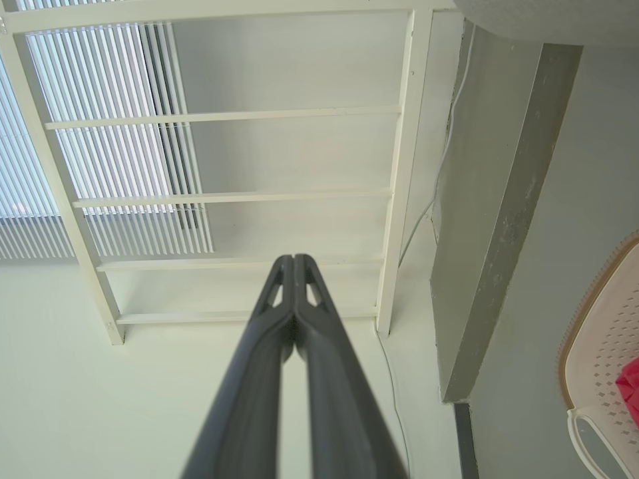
- The surface at <167, 402> is how far from the surface at <427, 114>? [mm] A rough figure will do. Don't use digits.
- one thousand one hundred sixty-one millimetres
- For this image, determine the depth of the surface at <403, 127>. [mm] A rough figure will do. Don't use digits.
- seven hundred fifty-nine millimetres
- what depth is the surface at <482, 376> at
[mm] A rough figure will do. Don't use digits.
- nine hundred fifty-eight millimetres
